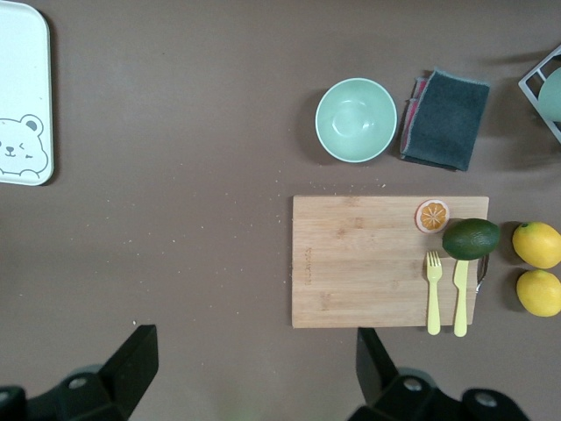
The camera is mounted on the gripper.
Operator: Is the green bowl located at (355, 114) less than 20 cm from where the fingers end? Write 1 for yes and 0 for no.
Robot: 0
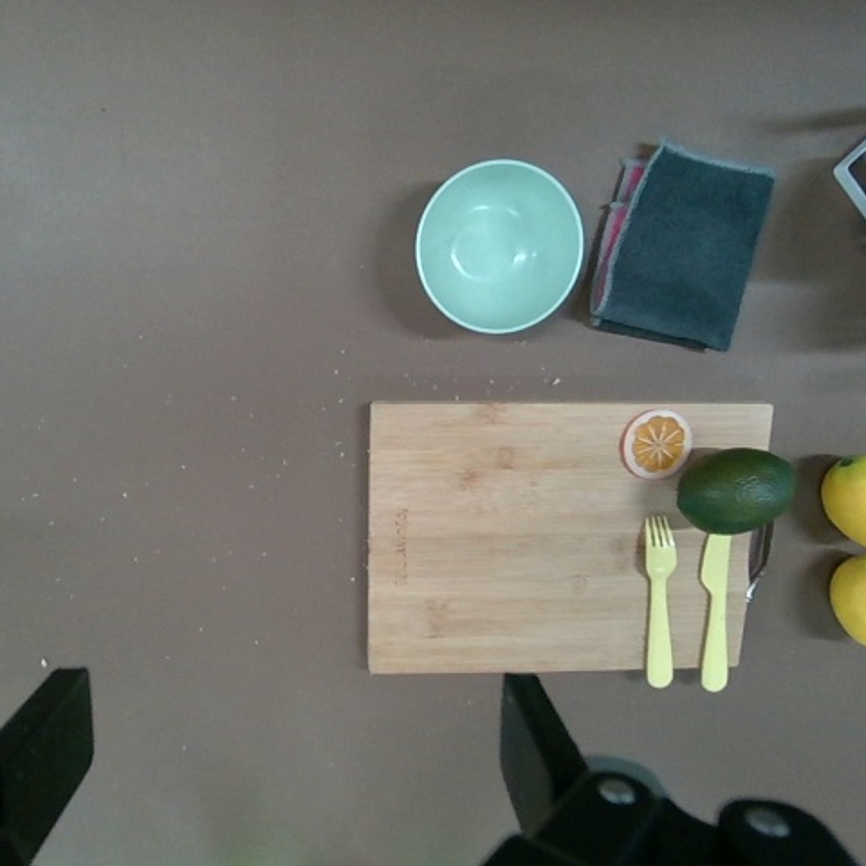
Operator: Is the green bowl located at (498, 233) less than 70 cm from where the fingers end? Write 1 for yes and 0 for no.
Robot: 1
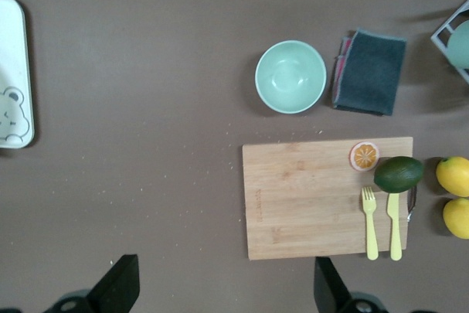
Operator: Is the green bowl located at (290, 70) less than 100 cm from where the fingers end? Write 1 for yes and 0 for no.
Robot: 1
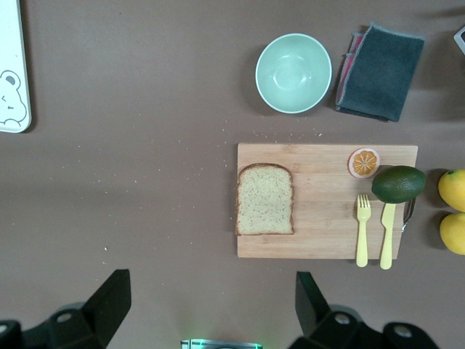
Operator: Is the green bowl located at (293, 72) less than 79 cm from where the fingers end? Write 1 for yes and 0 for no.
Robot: 1
